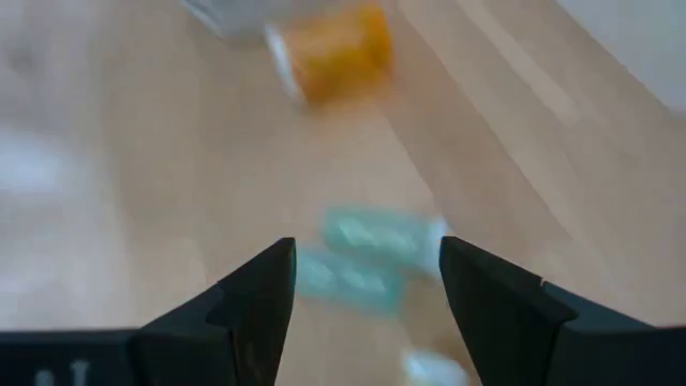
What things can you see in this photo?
I can see an orange bottle with a white end, two teal objects, a pale object at the bottom, part of a grey object at the top and black gripper fingers, all over a wood-toned surface.
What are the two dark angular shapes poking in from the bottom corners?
Gripper fingers
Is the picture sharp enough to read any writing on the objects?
No, the objects are too blurry for any writing to be read.
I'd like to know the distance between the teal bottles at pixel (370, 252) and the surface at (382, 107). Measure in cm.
That's roughly 8.8 centimetres.
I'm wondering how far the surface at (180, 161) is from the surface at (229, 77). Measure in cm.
Roughly 6.9 centimetres.
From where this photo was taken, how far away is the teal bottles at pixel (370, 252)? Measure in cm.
Close to 18.6 centimetres.
